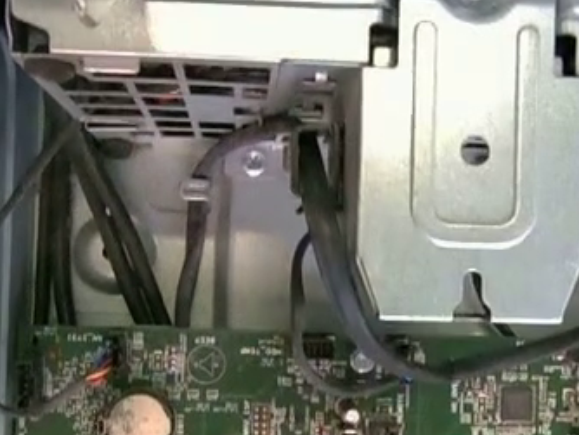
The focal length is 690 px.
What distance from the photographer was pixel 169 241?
0.240 m

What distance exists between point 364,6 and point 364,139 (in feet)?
0.094

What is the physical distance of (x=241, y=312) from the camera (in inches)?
9.27

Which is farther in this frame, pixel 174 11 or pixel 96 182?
pixel 96 182

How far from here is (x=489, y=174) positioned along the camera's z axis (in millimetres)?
146

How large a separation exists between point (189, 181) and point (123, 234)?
0.094 ft

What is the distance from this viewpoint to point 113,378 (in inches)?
8.49

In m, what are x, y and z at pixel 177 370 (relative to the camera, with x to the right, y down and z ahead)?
(-0.036, 0.049, 0.218)

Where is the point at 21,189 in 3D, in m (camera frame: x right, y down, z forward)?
(-0.077, -0.008, 0.196)

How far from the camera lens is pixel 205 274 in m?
0.237

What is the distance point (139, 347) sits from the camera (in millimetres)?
218

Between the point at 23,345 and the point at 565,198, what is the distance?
0.535 ft

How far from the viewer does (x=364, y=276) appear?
0.143 metres

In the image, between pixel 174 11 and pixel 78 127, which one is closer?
pixel 174 11

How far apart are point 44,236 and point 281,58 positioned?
124 millimetres

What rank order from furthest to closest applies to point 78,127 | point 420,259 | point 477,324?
point 477,324, point 78,127, point 420,259

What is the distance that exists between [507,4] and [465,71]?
0.017m

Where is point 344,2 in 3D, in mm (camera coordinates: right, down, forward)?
(11, -45, 148)

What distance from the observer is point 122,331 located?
0.219m

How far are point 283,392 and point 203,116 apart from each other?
9.1 centimetres

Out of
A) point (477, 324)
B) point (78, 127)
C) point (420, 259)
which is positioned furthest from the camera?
point (477, 324)

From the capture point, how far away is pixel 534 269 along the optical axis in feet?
0.476

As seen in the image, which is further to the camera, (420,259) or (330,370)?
(330,370)
